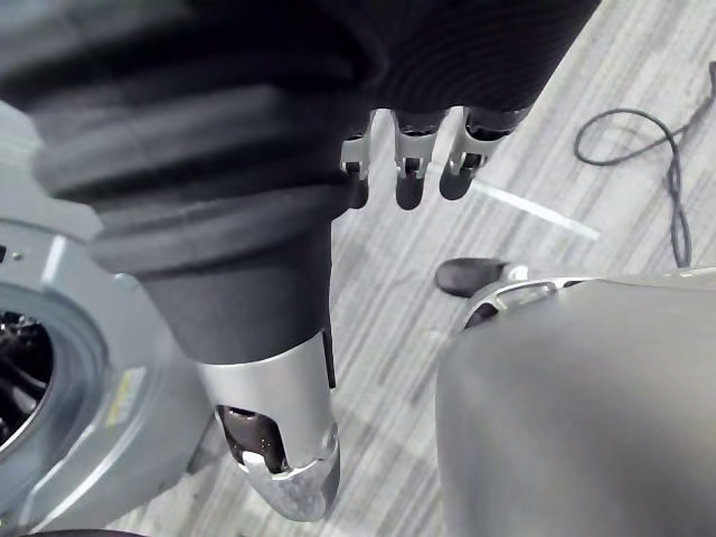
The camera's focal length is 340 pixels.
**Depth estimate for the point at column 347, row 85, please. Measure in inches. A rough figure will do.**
2 inches

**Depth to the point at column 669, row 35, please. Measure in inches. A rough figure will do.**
20 inches

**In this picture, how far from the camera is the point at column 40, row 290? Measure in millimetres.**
305 millimetres

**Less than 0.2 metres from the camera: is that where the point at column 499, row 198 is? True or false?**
false

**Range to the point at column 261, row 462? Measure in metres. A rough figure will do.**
0.07 metres

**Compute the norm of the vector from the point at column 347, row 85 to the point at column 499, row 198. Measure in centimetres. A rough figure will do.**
59 centimetres

